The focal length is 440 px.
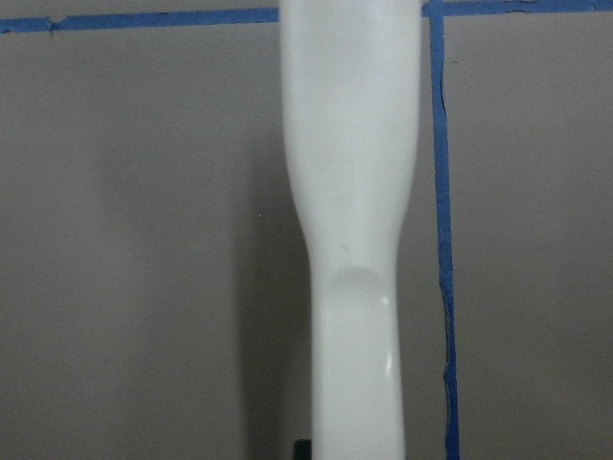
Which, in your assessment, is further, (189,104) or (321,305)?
(189,104)

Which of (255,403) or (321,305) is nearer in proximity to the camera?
(321,305)

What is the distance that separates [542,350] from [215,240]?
0.247 metres

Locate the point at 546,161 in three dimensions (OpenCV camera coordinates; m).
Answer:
(0.171, -0.048, 0.316)

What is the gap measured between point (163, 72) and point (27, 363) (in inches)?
8.87

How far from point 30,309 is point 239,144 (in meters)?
0.187

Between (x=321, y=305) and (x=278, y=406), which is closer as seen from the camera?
(x=321, y=305)

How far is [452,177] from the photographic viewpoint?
315 mm

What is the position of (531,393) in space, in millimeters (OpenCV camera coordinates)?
(161, 119, 318)

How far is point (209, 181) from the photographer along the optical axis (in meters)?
0.311

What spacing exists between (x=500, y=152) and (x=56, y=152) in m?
0.313

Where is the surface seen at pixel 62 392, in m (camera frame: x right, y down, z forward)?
(-0.172, 0.115, 0.311)

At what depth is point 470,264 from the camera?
316 mm

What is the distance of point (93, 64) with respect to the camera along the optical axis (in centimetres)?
30.8

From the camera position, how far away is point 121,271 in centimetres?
31.1

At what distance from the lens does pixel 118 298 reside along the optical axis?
0.311m

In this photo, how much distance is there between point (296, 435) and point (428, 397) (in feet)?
0.321

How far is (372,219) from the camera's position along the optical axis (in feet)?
0.561

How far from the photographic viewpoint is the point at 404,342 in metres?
0.315

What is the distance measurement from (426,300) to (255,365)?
5.12 inches

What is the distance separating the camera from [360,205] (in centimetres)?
17.0
